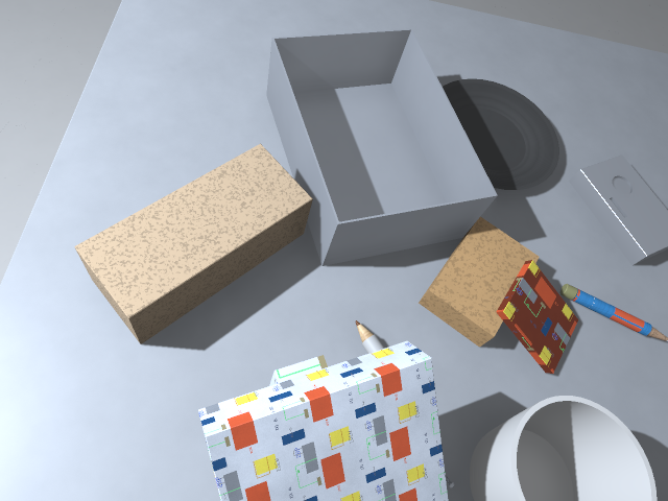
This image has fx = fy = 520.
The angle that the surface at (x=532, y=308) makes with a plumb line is 64°.
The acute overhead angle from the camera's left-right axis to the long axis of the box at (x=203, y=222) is 42°.
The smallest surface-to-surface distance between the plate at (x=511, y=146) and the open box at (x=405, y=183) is 0.6 centimeters.
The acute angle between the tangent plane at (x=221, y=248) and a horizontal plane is 1°.
